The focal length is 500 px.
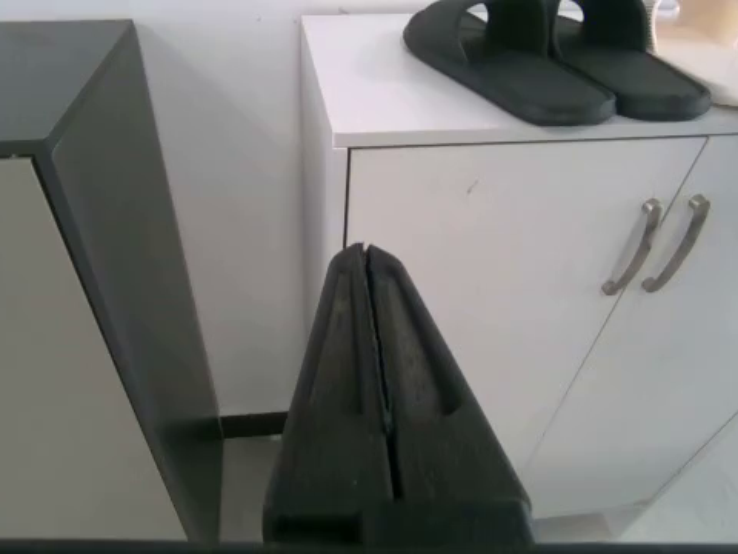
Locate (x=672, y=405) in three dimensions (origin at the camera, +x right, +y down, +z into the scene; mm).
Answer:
(399, 170, 693)

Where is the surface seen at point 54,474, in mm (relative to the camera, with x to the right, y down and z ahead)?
(-384, 242, 574)

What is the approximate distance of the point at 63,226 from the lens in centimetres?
34.7

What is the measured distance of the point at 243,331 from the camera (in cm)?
91.9

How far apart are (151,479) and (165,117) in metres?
0.458

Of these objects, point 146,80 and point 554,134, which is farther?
point 146,80

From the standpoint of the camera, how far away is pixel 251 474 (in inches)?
41.07

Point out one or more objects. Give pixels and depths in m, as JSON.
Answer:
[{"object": "white cabinet", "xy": [509, 308], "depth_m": 0.491}]

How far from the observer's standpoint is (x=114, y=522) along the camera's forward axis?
2.231 feet

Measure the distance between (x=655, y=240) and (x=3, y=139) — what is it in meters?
0.518

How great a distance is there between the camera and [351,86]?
39.6 centimetres

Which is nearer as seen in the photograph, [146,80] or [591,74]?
[591,74]

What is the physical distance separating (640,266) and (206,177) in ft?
1.746

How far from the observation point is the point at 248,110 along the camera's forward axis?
0.632 meters

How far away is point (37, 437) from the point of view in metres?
0.516

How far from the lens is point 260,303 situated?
2.868 feet

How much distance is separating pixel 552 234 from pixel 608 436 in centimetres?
42.7

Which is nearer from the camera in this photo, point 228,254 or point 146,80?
point 146,80
